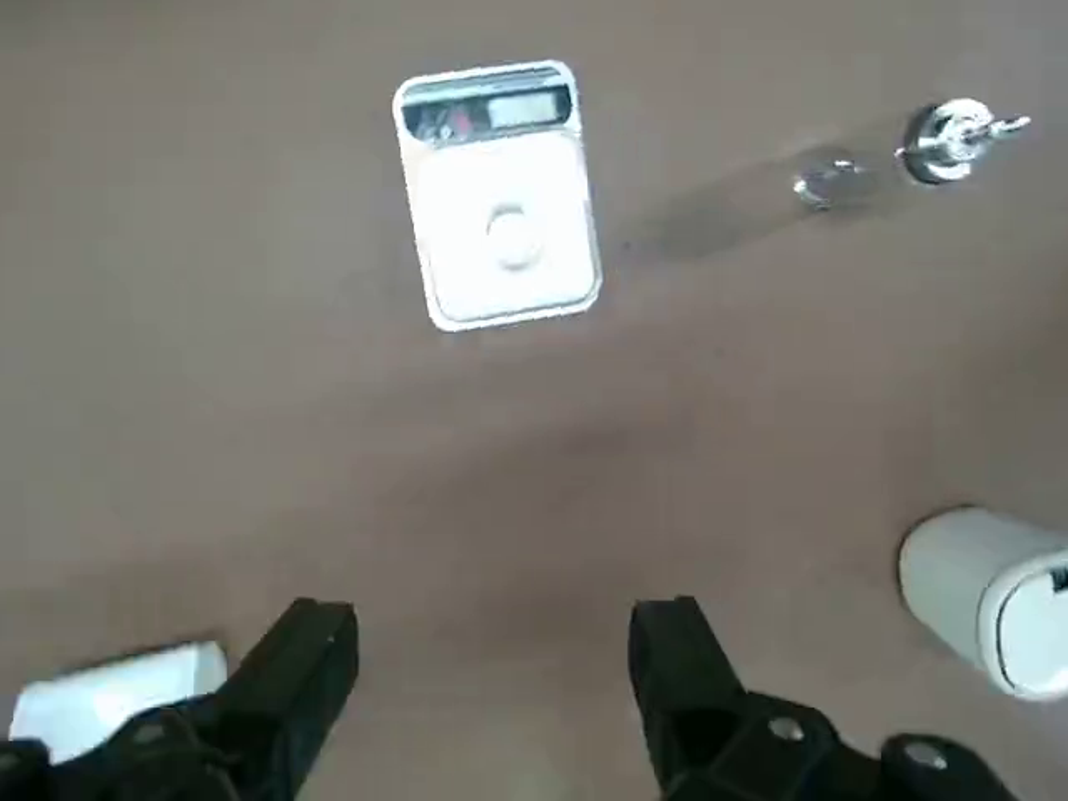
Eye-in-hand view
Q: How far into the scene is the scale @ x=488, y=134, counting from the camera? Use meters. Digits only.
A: 0.527
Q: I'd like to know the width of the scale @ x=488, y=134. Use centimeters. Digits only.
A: 14.8
